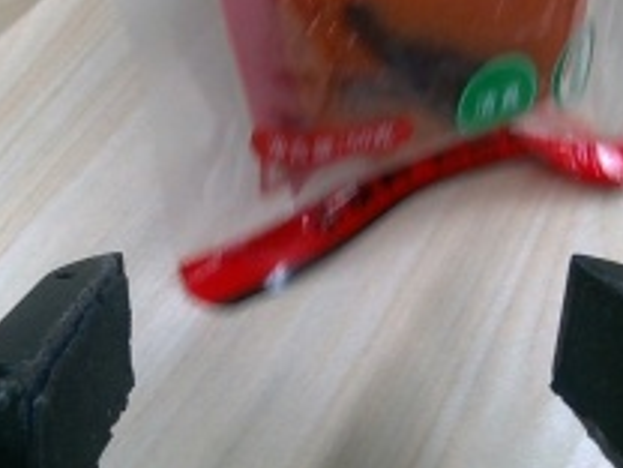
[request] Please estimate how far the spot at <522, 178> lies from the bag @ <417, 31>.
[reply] 5.8cm
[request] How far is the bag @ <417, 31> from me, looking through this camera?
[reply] 11.9cm
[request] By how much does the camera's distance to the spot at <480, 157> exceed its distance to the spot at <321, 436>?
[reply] 2.7cm
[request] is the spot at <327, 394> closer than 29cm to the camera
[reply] yes
